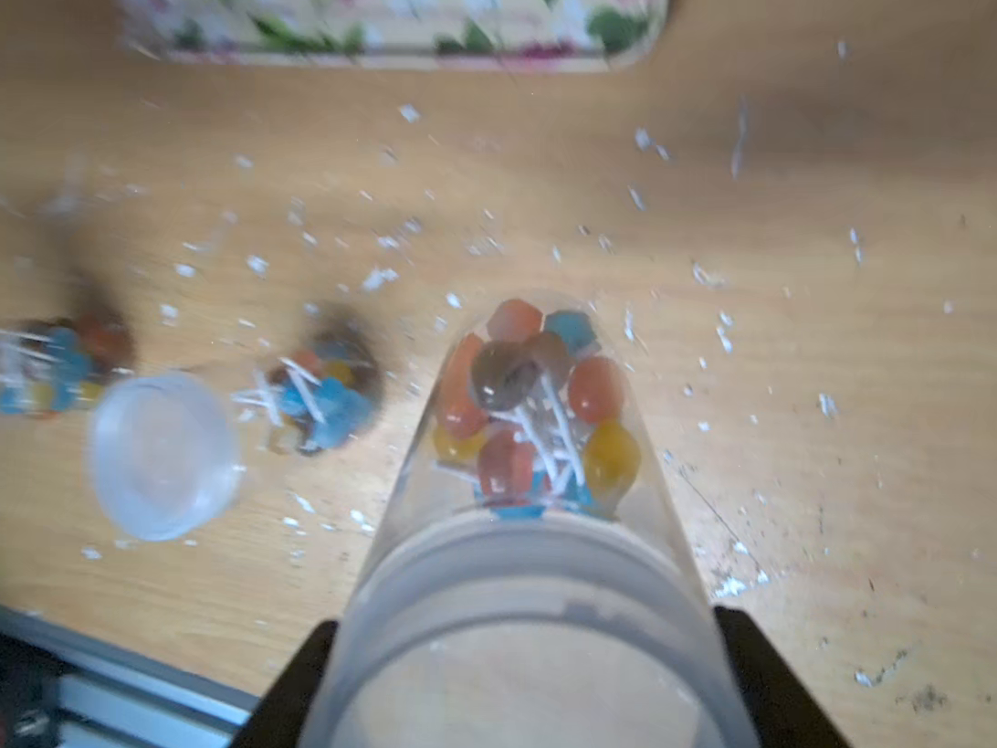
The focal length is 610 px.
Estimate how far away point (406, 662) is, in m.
0.07
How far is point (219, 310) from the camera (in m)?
0.35
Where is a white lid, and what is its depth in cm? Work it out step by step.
Position in the image: (165, 475)
Opposite edges: (89, 468), (235, 446)
Span in the image = sqrt((235 - 89)**2 + (468 - 446)**2) = 148 px
True span ~ 5.7 cm
Depth = focal length * true span / span in the image = 610 * 5.7 / 148 = 23.5 cm
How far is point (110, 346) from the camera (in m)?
0.36
